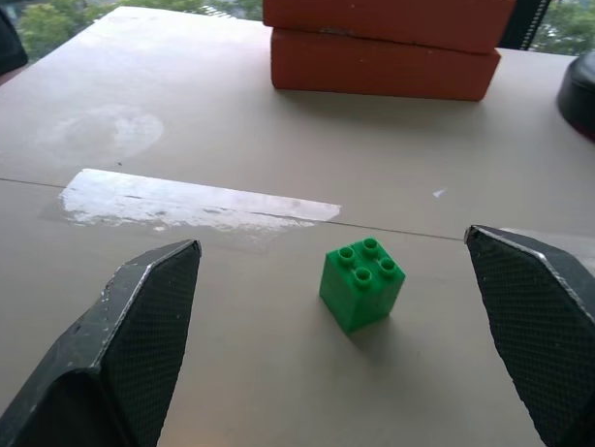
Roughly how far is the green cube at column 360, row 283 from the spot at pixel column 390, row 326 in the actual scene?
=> 0.042 metres
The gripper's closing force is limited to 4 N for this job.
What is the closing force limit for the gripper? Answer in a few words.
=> 4 N
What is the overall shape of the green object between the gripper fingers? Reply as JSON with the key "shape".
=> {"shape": "block"}
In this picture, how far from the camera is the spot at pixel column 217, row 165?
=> 0.316 metres
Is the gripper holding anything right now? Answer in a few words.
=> No, it's empty
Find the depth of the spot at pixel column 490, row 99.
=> 0.433 metres
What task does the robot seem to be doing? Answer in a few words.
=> Picking up a green toy block
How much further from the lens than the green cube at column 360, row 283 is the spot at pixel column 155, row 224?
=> 0.078 metres
